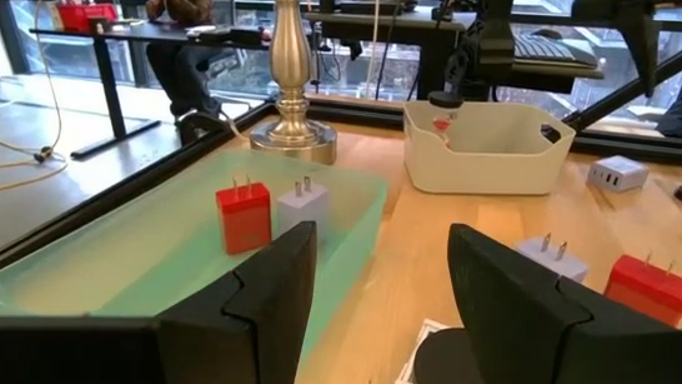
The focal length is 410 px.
Query: Can you tell me whether moving the gripper 10cm forward would bring its fingertips beyond the green tray at 128,265? (yes/no)
Result: No.
Query: I'm trying to figure out the layout here. Is the red block at 648,289 on the left or the right of the green tray at 128,265 in the photo?
Result: Right.
